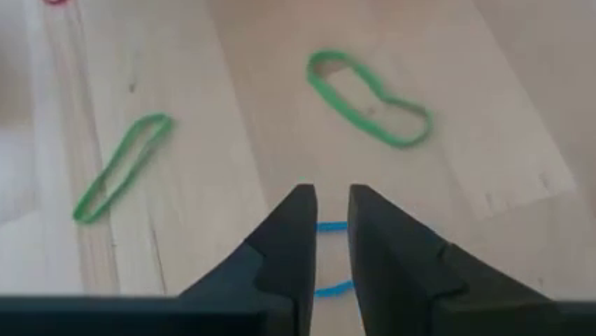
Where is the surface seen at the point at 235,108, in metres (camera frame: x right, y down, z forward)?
(-0.036, -0.034, 0.261)

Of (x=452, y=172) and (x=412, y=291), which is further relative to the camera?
(x=452, y=172)

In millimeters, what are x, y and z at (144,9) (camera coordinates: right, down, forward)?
(-103, -107, 298)

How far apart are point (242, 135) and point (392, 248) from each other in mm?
188

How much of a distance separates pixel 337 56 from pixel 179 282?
14.9 cm

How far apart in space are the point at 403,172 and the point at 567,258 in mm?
78

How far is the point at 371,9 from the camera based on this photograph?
0.833 ft

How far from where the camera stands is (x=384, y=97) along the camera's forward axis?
239mm

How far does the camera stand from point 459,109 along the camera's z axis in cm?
22.8

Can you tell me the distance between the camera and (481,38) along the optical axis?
0.765 ft

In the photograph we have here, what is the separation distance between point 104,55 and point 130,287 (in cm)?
15.2

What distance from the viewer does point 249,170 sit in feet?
0.82

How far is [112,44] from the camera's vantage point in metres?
0.30

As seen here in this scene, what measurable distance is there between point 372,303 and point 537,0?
0.690 feet

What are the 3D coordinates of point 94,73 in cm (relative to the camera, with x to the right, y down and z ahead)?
(-13.5, -6.3, 29.5)

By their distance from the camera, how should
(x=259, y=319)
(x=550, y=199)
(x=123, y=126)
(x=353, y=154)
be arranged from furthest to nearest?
(x=123, y=126) → (x=353, y=154) → (x=550, y=199) → (x=259, y=319)

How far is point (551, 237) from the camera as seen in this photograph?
20.4cm

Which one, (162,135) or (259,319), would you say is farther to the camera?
(162,135)

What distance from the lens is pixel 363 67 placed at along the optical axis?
246 mm

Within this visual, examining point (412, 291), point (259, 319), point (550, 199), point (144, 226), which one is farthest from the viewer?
point (144, 226)

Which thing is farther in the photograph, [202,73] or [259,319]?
[202,73]

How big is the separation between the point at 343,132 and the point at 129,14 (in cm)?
17.3

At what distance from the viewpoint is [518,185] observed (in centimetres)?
21.2
